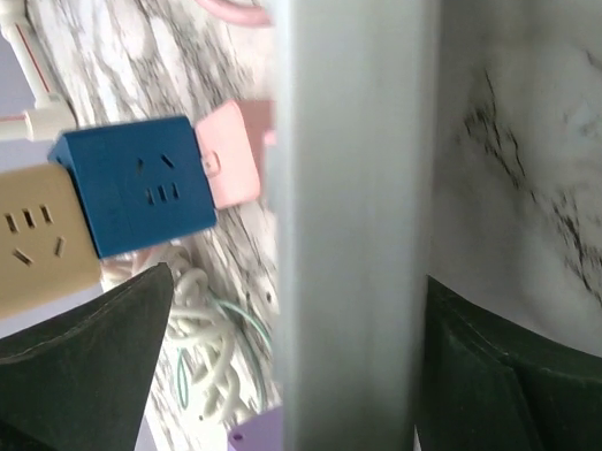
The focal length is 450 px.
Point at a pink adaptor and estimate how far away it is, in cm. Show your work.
Position in the image: (230, 134)
Opposite edges: (233, 100), (233, 205)
Span in the image = 205 − 100 = 105 px
Real span ≈ 4.9 cm
Depth = focal length × real span / span in the image = 450 × 4.9 / 105 = 21.0 cm
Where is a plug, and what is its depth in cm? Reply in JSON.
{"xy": [14, 251], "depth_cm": 18.2}
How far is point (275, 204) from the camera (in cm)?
8.6
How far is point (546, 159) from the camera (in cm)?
12.6
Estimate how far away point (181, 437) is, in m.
0.49
